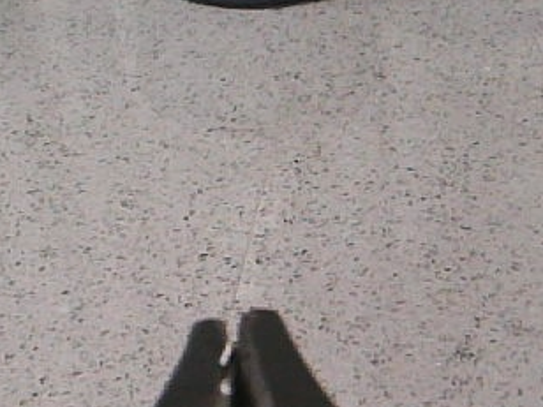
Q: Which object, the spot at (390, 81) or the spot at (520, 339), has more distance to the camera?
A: spot at (390, 81)
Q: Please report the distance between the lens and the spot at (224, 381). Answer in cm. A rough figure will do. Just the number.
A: 9
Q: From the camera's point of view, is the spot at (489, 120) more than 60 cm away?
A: No
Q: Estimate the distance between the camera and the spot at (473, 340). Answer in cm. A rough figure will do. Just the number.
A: 31
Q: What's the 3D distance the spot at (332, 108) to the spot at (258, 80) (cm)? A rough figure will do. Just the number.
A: 4
